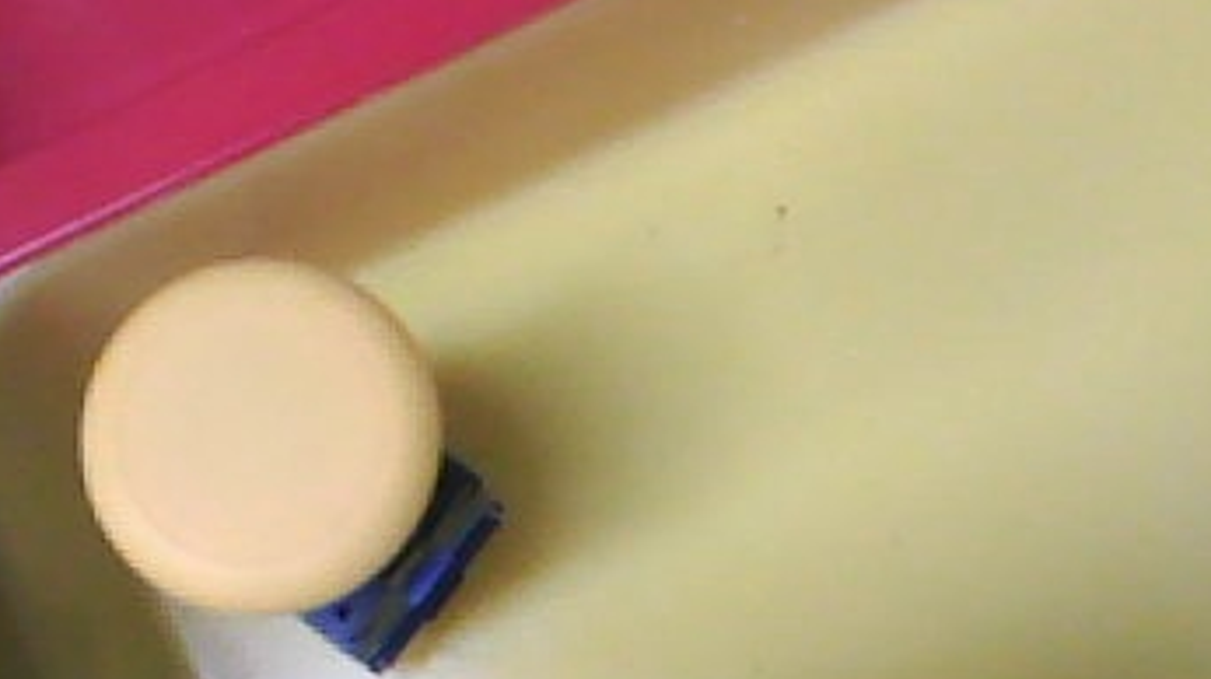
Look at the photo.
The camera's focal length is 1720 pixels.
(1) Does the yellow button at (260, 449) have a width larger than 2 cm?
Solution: yep
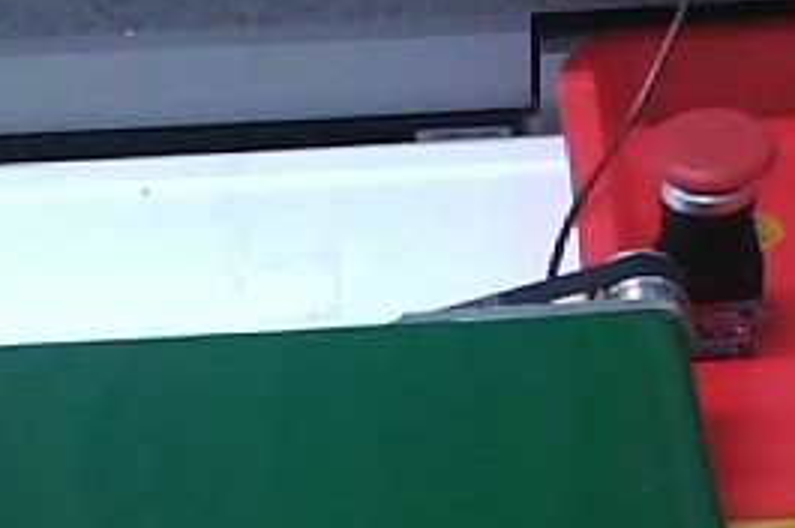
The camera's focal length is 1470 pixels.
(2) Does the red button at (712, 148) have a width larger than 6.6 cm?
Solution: nope
